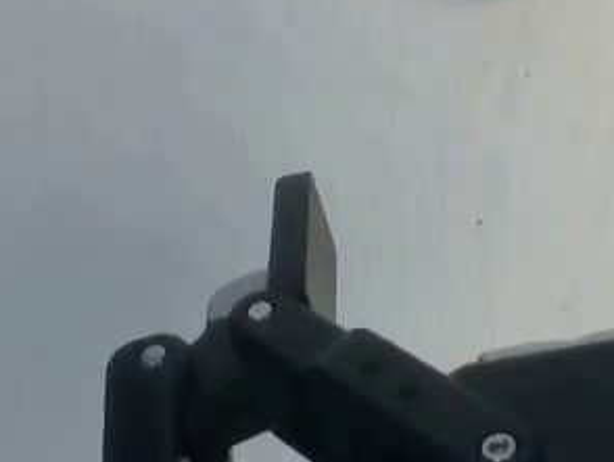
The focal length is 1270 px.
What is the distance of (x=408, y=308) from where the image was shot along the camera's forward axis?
0.497 meters

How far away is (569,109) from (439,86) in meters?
0.046

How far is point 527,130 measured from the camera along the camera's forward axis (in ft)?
1.477

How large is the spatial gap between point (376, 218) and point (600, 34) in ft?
0.346

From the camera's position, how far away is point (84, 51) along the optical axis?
446 millimetres

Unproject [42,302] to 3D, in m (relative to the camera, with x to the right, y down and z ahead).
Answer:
(-0.104, 0.028, 0.507)

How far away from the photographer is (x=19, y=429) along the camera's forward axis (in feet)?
1.794

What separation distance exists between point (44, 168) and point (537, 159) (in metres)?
0.179

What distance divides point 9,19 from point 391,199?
0.145m

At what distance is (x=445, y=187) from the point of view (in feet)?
1.525

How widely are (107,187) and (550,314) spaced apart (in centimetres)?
17.6

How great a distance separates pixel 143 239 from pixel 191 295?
3.0 cm

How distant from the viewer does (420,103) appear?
0.447 metres

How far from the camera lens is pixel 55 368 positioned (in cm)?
52.6

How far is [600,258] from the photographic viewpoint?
47.7 centimetres

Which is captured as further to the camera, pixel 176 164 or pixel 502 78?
pixel 176 164

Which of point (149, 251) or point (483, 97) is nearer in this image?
point (483, 97)

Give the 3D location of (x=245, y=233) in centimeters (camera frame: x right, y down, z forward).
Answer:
(-2.3, 0.1, 48.3)

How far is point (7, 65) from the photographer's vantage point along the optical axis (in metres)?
0.451

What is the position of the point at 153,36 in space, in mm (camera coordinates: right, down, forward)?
(-51, -65, 441)
